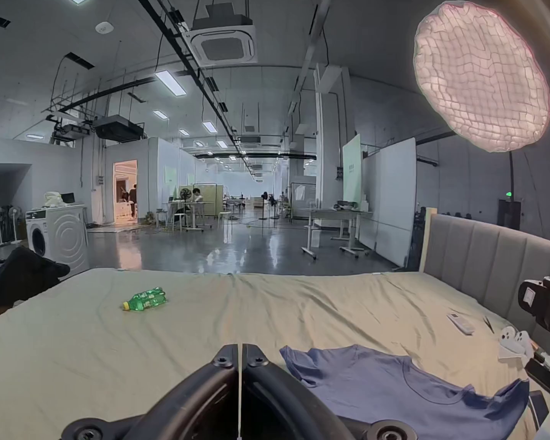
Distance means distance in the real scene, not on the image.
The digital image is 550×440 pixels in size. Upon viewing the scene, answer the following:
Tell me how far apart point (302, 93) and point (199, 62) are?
424.4 cm

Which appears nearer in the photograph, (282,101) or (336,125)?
(336,125)

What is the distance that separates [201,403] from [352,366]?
1.622 ft

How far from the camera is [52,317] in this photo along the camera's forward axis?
40.5 centimetres

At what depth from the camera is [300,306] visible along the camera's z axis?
72.5cm

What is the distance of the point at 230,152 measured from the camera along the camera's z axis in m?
7.441

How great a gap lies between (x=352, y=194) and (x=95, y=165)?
292.01 inches

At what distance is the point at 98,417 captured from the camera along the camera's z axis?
0.176 m

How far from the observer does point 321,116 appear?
19.099ft

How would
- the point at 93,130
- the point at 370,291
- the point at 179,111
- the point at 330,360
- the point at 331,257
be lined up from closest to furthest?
1. the point at 330,360
2. the point at 370,291
3. the point at 331,257
4. the point at 93,130
5. the point at 179,111

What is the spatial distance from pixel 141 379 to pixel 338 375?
424 millimetres

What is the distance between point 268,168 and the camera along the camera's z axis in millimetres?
7468

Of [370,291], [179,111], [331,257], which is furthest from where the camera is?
[179,111]

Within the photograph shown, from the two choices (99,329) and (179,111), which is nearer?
(99,329)

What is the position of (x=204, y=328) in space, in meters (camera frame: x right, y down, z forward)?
(-0.193, 0.307, 0.542)

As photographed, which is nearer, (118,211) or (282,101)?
(118,211)

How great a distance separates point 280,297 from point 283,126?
8094mm

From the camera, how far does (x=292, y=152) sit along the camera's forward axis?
7519mm

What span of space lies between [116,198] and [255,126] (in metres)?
5.639

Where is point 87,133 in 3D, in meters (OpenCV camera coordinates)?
(-5.831, -3.135, 5.011)

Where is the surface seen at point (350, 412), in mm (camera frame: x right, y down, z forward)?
(160, 343, 285)

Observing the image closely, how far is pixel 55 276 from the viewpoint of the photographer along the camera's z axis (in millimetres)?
787

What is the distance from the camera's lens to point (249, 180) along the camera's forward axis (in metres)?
7.405
